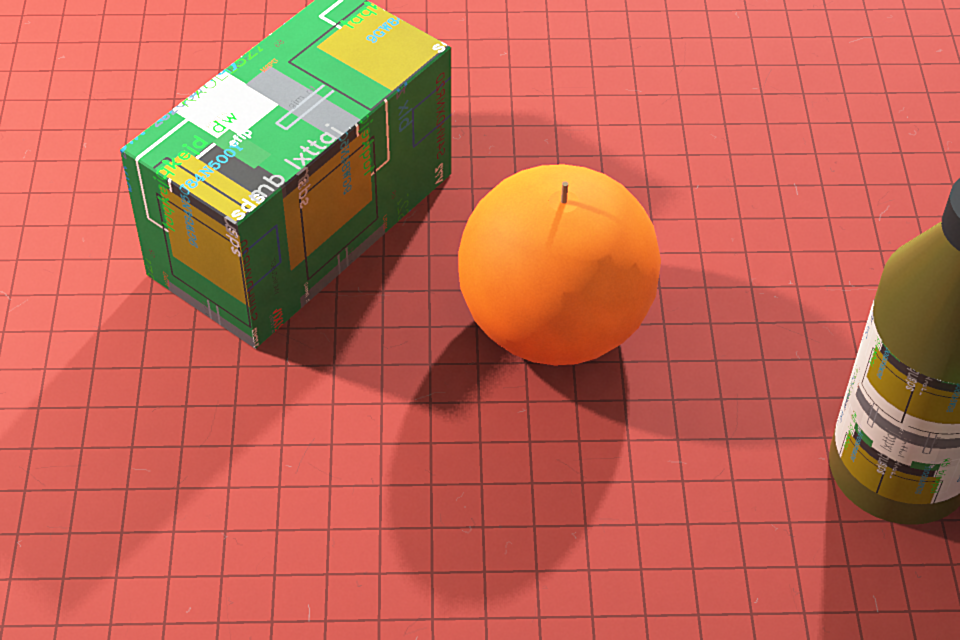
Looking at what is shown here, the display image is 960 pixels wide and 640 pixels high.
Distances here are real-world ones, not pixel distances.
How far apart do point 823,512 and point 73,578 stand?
11.51 inches

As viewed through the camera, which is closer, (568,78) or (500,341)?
(500,341)

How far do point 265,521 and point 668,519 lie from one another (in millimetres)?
158

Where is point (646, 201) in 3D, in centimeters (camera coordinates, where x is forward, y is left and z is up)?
(78.3, -7.6, 5.4)

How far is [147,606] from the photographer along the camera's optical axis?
0.649 meters

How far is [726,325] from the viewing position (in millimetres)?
738

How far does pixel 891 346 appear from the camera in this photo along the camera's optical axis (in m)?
0.611

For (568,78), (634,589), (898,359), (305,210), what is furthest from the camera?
(568,78)

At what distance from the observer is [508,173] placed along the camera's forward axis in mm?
793

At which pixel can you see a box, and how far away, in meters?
(291,163), 0.685 meters

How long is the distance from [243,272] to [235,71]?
90 mm

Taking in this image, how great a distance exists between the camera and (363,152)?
71.5cm

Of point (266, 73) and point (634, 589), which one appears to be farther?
point (266, 73)

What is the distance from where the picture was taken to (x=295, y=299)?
2.401 ft

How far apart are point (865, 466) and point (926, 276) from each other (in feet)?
0.330

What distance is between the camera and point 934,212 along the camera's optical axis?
0.781 metres

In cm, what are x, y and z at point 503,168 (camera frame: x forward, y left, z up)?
(79.5, -1.1, 7.0)

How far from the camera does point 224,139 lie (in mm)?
693
